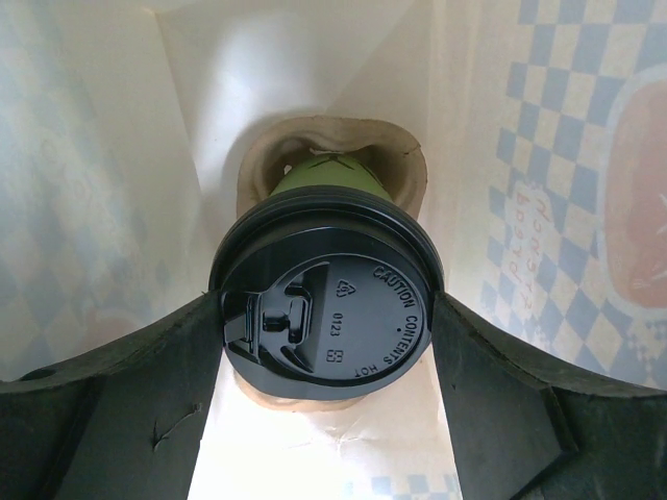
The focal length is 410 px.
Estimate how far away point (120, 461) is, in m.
0.078
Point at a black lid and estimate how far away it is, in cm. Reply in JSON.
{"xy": [327, 275], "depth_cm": 13.2}
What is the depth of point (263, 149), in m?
0.235
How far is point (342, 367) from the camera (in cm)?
14.8
